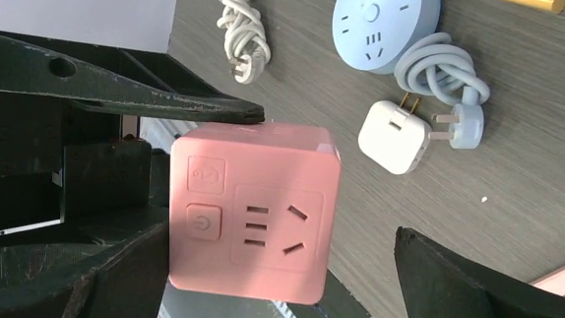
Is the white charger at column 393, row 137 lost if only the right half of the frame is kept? no
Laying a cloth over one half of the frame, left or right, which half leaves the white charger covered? right
